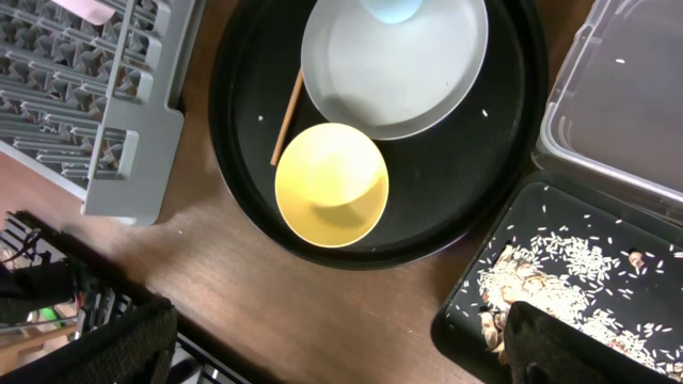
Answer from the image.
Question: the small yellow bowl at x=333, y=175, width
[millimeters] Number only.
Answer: 115

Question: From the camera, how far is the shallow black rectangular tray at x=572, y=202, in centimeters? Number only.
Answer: 30.5

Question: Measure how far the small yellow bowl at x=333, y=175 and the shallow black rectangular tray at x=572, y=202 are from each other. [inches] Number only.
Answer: 8.9

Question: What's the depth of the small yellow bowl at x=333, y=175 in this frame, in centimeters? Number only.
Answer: 37.7

